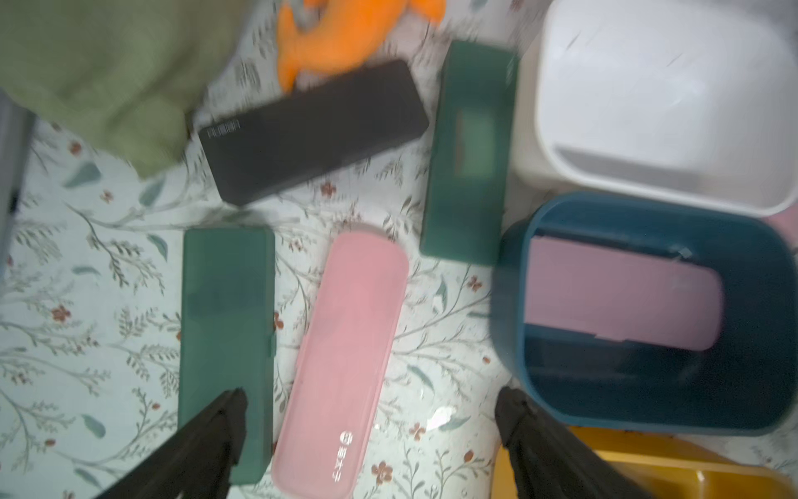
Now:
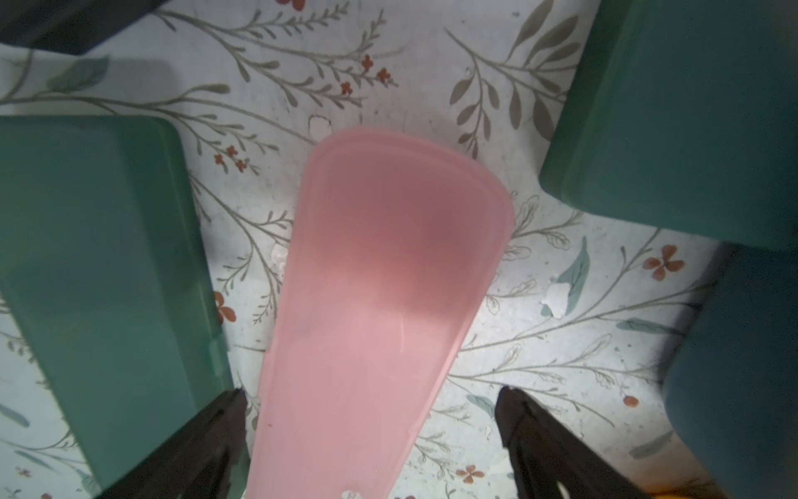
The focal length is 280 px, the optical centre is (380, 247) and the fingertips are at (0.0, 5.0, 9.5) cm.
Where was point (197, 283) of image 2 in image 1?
[269, 306]
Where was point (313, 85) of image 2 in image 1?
[332, 220]
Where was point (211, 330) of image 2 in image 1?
[270, 334]
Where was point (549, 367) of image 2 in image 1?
[443, 343]
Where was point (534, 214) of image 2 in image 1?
[420, 265]
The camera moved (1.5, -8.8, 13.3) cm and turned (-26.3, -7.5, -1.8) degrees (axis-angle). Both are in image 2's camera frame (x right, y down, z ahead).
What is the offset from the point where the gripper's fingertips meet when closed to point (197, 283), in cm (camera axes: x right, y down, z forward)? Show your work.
Same point in image 1: (269, 306)
Lens distortion: small
Without the rotation = (269, 306) rotated by (26.3, 7.5, 1.8) degrees = (309, 172)
Parallax in x = 309 − 197 = 112 px
Pixels from centre = 309 − 380 = -71 px
Depth = (focal length × move right − pixels from centre × move ahead) ÷ parallax = (280 × 1.5 − (-71) × 13.3) ÷ 112 = (420 − (-944.3)) ÷ 112 = 1364.3 ÷ 112 = 12.2 cm
Right of the camera = (x − centre x) × depth ÷ focal length = (197 − 380) × 12.2 ÷ 280 = -8.0 cm
Down from the camera = (y − centre y) × depth ÷ focal length = (283 − 247) × 12.2 ÷ 280 = 1.6 cm
From the fingertips = (right, down, depth) − fingertips = (-8.0, 1.6, 12.2) − (0.0, 5.0, 9.5) = (-8.0, -3.4, 2.7) cm
Between the fingers? no
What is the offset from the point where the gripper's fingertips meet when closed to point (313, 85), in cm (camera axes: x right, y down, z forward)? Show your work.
Same point in image 1: (332, 220)
Lens distortion: small
Without the rotation = (332, 220) rotated by (26.3, 7.5, 1.8) degrees = (368, 74)
Parallax in x = 368 − 313 = 55 px
Pixels from centre = 368 − 380 = -12 px
Depth = (focal length × move right − pixels from centre × move ahead) ÷ parallax = (280 × 1.5 − (-12) × 13.3) ÷ 55 = (420 − (-159.6)) ÷ 55 = 579.6 ÷ 55 = 10.5 cm
Right of the camera ≈ -2.5 cm
Down from the camera ≈ -5.7 cm
From the fingertips = (right, down, depth) − fingertips = (-2.5, -5.7, 10.5) − (0.0, 5.0, 9.5) = (-2.5, -10.7, 1.0) cm
Between the fingers? no
